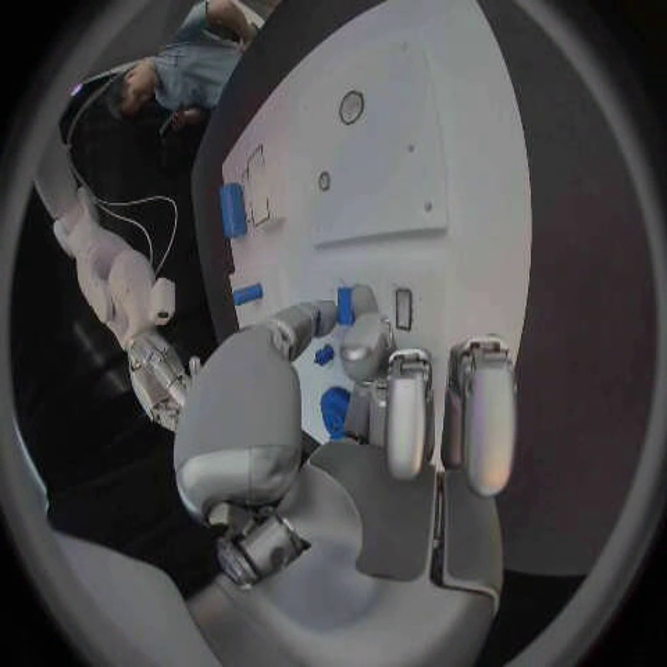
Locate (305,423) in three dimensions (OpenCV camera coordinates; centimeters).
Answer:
(-5.2, 11.8, 29.4)

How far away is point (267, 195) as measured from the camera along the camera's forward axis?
16.7 centimetres

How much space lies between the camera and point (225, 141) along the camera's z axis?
237mm

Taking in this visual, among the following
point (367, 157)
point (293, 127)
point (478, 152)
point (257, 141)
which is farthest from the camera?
point (257, 141)

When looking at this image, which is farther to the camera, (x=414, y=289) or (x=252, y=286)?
(x=252, y=286)

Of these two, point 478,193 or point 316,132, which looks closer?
point 478,193

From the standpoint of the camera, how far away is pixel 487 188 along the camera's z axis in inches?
2.89

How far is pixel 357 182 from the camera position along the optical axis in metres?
0.117

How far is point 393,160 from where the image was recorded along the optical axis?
0.097 metres

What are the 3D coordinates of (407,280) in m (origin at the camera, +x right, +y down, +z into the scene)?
(0.048, -0.029, 0.120)

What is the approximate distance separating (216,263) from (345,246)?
0.392 metres

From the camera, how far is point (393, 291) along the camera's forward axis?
0.128 meters

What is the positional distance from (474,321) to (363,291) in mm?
78

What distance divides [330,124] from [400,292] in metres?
0.121

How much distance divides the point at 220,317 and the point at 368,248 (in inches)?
19.29

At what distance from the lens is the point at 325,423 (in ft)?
0.684

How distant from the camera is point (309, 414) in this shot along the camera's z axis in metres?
0.275

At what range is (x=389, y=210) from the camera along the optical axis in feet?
0.359

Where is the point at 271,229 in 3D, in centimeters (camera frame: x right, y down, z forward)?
(-7.7, -9.7, 20.2)

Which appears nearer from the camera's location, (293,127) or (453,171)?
(453,171)

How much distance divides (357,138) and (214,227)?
38.4 cm

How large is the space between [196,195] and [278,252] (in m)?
0.480

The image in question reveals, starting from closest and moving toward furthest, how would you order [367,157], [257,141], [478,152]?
[478,152] → [367,157] → [257,141]
